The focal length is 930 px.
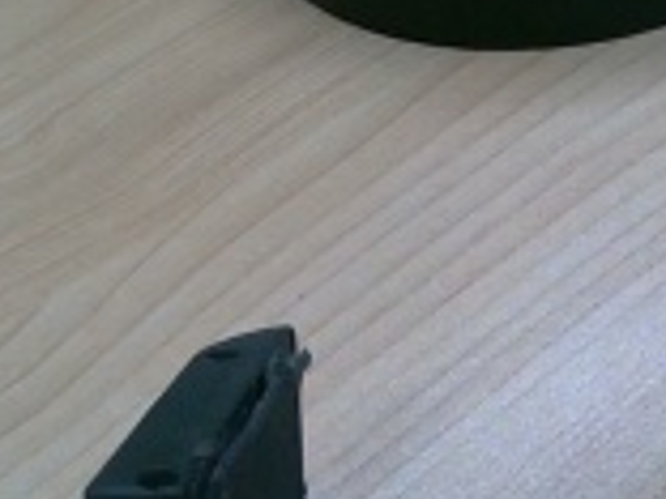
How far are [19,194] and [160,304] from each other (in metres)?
0.050

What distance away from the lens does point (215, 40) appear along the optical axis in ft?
0.758

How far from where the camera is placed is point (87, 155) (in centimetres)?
21.2

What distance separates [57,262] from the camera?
0.628 feet

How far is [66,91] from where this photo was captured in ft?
0.750

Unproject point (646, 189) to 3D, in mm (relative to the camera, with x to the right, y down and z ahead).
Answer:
(60, -12, 173)

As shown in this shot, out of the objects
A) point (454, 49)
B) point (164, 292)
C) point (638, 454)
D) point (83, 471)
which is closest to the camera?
point (638, 454)

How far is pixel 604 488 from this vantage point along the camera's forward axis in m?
0.135

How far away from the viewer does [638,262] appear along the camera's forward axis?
16.2 centimetres

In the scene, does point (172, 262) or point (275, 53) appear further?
point (275, 53)

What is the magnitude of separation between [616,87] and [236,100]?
0.083 metres

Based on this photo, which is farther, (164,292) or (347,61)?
(347,61)

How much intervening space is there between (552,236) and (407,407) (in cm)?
4.4

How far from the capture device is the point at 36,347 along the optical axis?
0.178 meters

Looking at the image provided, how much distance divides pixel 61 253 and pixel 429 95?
82mm

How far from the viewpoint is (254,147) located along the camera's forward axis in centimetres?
20.3

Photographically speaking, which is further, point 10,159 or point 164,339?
point 10,159

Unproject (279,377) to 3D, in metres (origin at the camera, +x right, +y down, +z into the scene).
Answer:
(-0.005, 0.013, 0.093)

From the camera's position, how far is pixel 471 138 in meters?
0.191

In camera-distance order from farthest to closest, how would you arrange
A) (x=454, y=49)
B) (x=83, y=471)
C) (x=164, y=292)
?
(x=454, y=49) > (x=164, y=292) > (x=83, y=471)

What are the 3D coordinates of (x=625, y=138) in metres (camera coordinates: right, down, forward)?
(0.059, -0.022, 0.183)

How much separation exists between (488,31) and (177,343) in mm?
96

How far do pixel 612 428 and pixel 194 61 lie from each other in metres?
0.135
